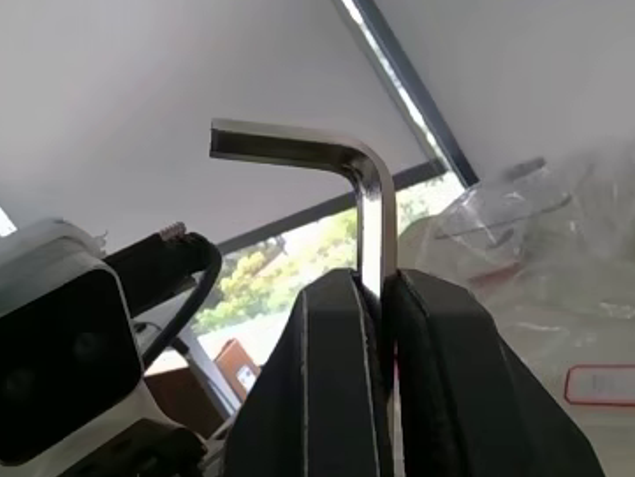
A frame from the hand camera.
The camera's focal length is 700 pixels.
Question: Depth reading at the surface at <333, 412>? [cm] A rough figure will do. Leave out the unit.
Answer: 7

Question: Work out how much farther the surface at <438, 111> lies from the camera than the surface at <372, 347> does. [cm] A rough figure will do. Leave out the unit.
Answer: 87

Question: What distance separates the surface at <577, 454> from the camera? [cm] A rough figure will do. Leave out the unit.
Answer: 7

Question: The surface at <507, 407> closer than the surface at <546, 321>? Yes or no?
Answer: yes

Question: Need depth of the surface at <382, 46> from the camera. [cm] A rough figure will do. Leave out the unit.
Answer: 92

